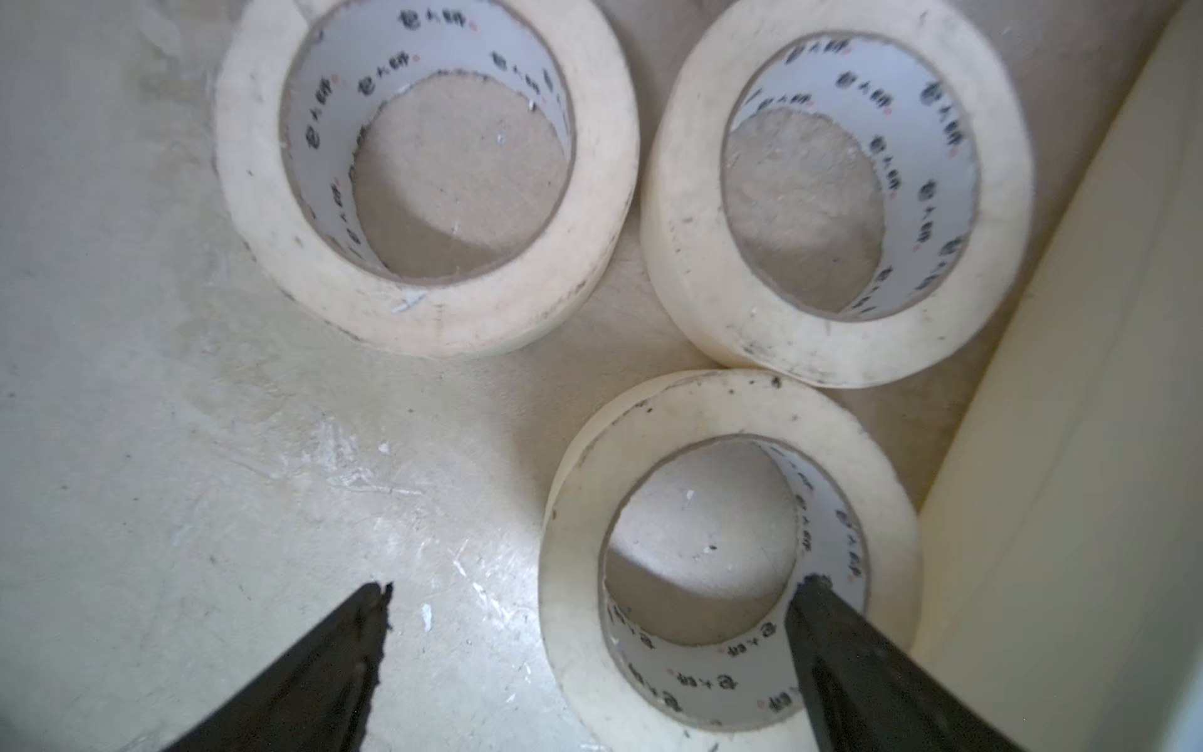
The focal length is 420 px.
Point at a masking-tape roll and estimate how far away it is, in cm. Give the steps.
Location: (653, 693)
Edges: (540, 560), (919, 560)
Size in the image = 919 - 540 = 379 px
Physical size ≈ 11.2 cm
Distance from the camera = focal length * physical size / size in the image = 420 * 11.2 / 379 = 12.4 cm
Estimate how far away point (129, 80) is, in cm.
14.6
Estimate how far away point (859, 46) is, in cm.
12.8
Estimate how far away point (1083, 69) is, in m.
0.168
